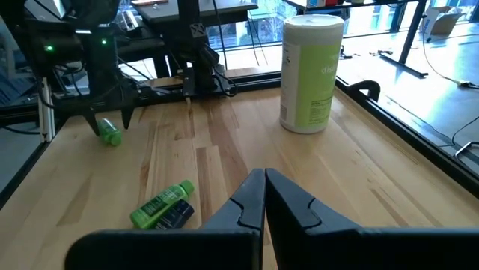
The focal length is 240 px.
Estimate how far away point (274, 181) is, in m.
0.089
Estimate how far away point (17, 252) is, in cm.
32.0
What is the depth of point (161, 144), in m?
0.500
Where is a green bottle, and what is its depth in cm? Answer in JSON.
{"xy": [145, 217], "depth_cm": 32.9}
